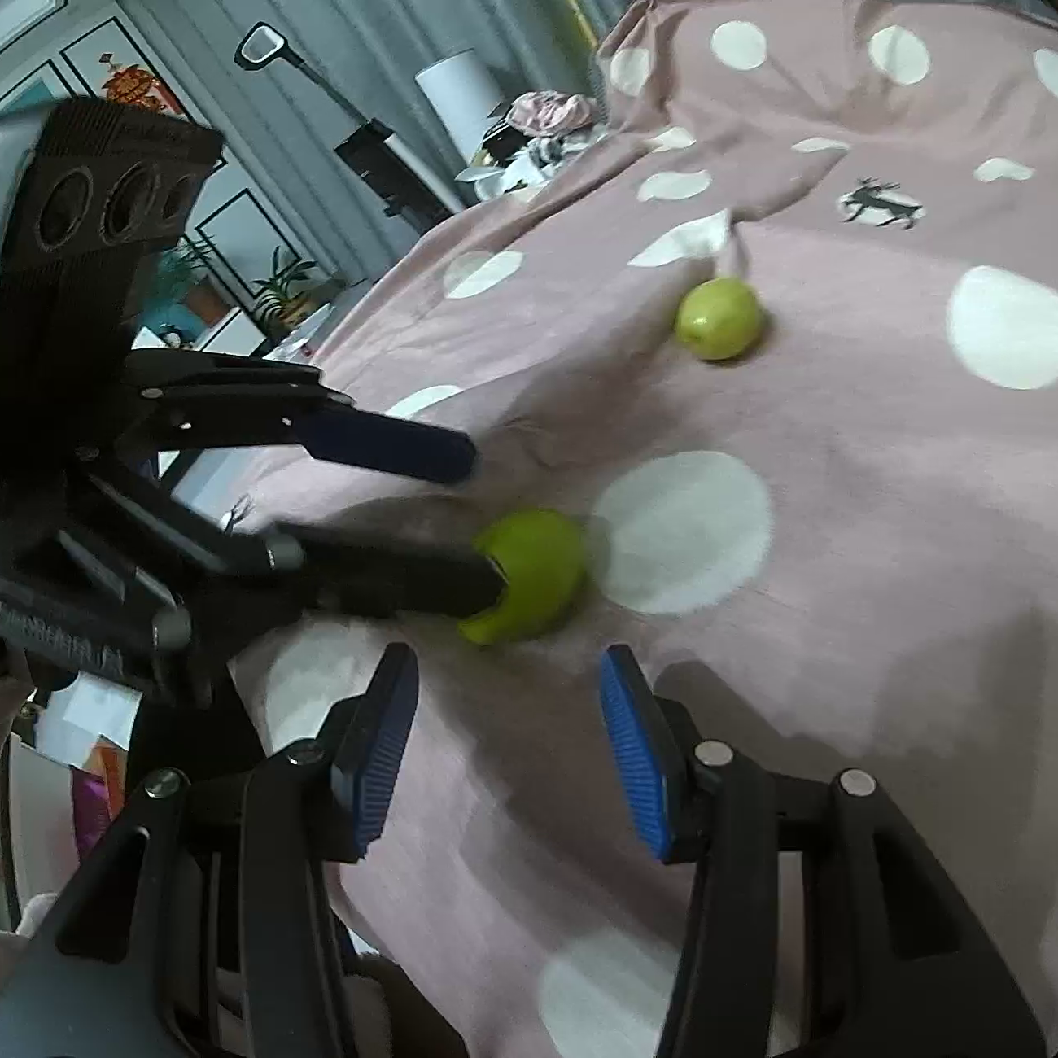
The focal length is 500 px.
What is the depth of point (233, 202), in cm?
158.7
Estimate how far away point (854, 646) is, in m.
0.11
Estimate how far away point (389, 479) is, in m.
0.22
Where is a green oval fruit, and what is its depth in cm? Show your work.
Pixel: (535, 570)
Endpoints: (516, 640), (540, 509)
Size in the image = sqrt((540 - 516)^2 + (640 - 509)^2) = 133 px
Real size ≈ 4.0 cm
Depth = focal length * real size / size in the image = 500 * 4.0 / 133 = 15.0 cm
